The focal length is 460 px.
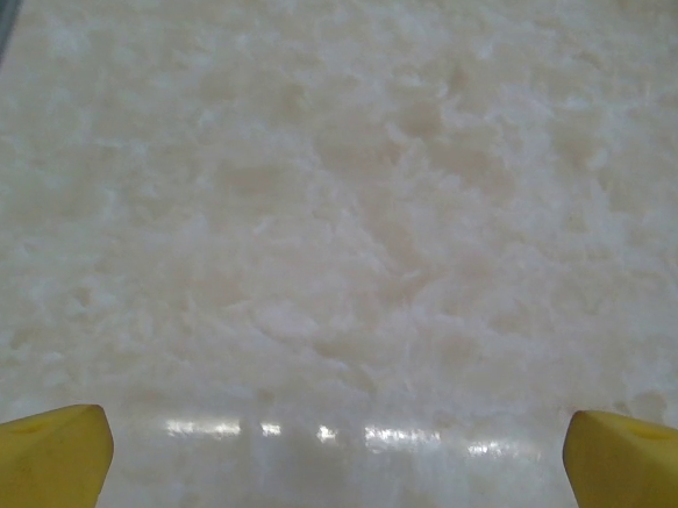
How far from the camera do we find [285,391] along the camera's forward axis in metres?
0.309

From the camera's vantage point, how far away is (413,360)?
0.323 metres

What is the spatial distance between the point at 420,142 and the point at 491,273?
0.400ft

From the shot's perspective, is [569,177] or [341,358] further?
[569,177]

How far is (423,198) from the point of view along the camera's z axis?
14.37 inches

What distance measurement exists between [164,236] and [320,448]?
187 millimetres

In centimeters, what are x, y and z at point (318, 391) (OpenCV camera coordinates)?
(-1.4, 9.4, 31.1)

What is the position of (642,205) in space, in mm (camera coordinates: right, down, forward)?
(252, -40, 380)

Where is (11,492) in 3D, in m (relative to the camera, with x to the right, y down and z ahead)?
(-0.049, 0.036, 0.066)

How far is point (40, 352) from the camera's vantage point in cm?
30.3

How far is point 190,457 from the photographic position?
29.1cm

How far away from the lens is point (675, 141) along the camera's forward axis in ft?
1.324

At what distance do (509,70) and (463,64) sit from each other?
0.140ft

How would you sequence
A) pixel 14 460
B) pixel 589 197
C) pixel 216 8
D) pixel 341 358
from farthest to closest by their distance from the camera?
pixel 216 8, pixel 589 197, pixel 341 358, pixel 14 460

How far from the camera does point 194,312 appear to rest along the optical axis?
1.054ft

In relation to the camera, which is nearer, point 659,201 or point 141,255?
point 141,255

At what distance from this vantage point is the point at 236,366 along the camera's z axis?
31.1 centimetres

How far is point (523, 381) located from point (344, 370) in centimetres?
12.9

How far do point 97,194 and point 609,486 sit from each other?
1.184 feet

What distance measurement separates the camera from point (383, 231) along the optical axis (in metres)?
0.353

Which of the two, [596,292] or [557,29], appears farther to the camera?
[557,29]

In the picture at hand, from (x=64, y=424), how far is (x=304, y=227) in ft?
0.901

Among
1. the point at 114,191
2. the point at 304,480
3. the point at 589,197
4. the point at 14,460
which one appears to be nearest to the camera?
the point at 14,460
